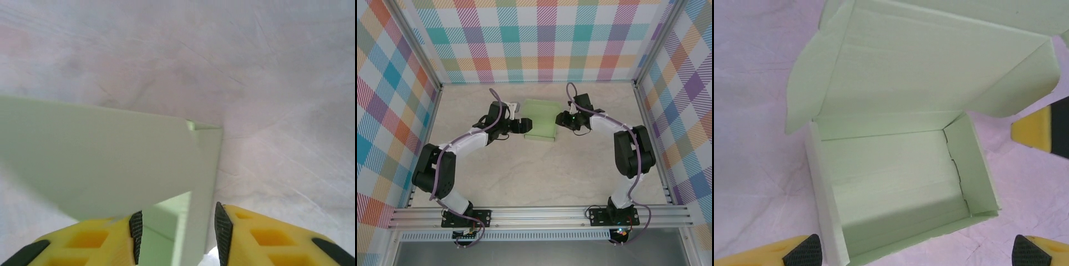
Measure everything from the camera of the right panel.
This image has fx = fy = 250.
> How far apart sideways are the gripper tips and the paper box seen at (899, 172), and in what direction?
Left by 0.015 m
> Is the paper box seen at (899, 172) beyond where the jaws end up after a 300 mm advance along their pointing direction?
Nope
